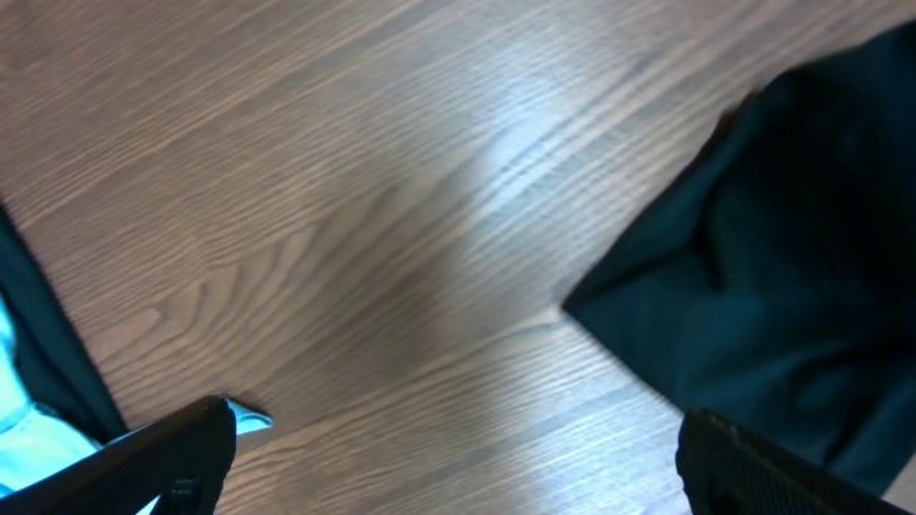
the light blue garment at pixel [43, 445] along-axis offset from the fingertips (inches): 5.9
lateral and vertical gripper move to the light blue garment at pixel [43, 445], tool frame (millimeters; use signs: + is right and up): -277, -175
